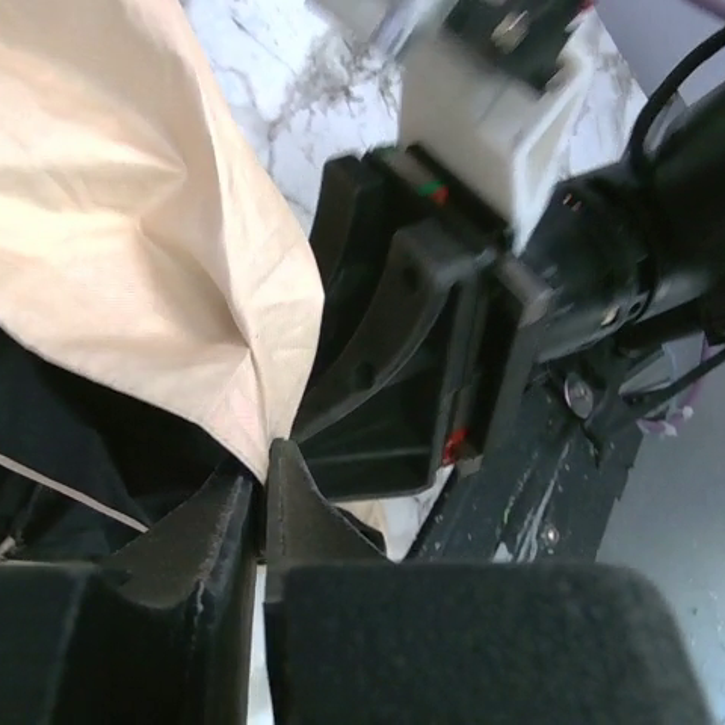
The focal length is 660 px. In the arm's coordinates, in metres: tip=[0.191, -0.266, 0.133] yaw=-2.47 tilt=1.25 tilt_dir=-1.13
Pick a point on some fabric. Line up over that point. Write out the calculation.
Fabric: pixel (21, 124)
Going straight down, the gripper lands at: (137, 488)
Gap right in the image ≈ -0.061 m
Gap up in the image ≈ 0.061 m
Image right, in the arm's axes = (cos(yaw), sin(yaw)) = (cos(-2.47), sin(-2.47)) = (-0.783, -0.622)
Image up, in the arm's axes = (-sin(yaw), cos(yaw)) = (0.622, -0.783)
Move = gap right · image right + gap up · image up = -0.061 · (-0.783, -0.622) + 0.061 · (0.622, -0.783) = (0.086, -0.010) m
Goal = tip + move = (0.191, -0.266) + (0.086, -0.010) = (0.277, -0.276) m
Length of the move = √(0.086² + (-0.010)²) = 0.087 m
Already lined up (within 0.02 m)? 0.087 ≥ 0.02, so no
